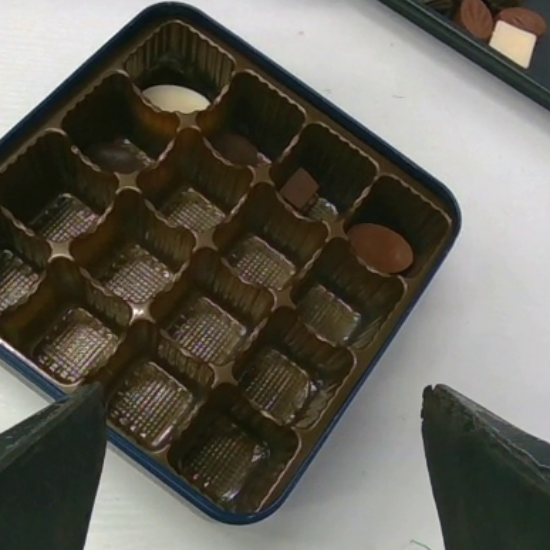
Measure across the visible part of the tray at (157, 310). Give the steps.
Actual size ≈ 18.1 cm
Edges: (17, 125), (362, 378)
Size in pixels = √((362 − 17)² + (378 − 125)²) = 428 px
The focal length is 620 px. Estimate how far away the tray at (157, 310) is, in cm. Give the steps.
Depth = focal length × actual size ÷ size in pixels = 620 × 18.1 ÷ 428 = 26.2 cm
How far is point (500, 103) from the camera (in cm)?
38.6
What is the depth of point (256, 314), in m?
0.290
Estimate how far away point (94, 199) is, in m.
0.296
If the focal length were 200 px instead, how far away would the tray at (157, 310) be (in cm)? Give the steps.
Depth = focal length × actual size ÷ size in pixels = 200 × 18.1 ÷ 428 = 8.5 cm
